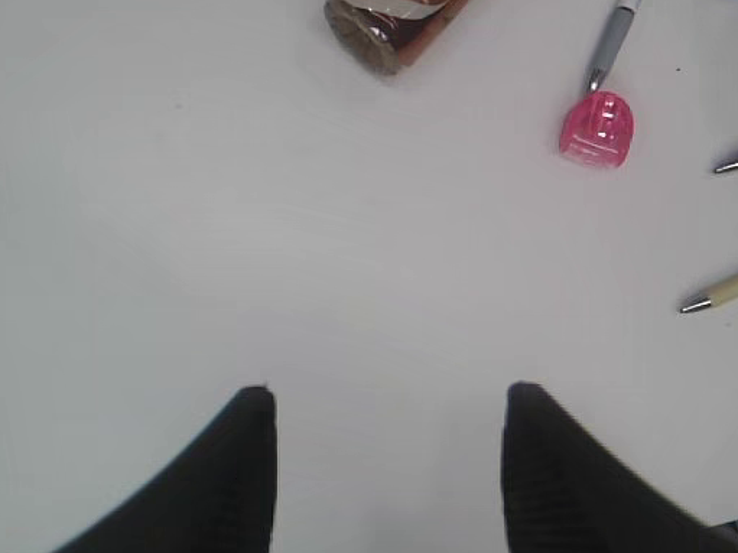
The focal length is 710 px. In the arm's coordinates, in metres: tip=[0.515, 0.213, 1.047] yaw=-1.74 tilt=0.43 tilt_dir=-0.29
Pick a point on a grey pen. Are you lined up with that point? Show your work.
Grey pen: pixel (608, 42)
Going straight down, the gripper lands at: (352, 334)
Offset right in the image: about 0.144 m
Offset up in the image: about 0.170 m
Image right, in the arm's axes = (cos(yaw), sin(yaw)) = (cos(-1.74), sin(-1.74)) = (-0.168, -0.986)
Image up, in the arm's axes = (-sin(yaw), cos(yaw)) = (0.986, -0.168)
Move = offset right * image right + offset up * image up = 0.144 * (-0.168, -0.986) + 0.170 * (0.986, -0.168) = (0.143, -0.171) m
Target = tip + move = (0.515, 0.213) + (0.143, -0.171) = (0.658, 0.042) m
Length of the move = sqrt(0.143^2 + (-0.171)^2) = 0.223 m
Lined up (within 0.02 m)? 0.223 >= 0.02, so no
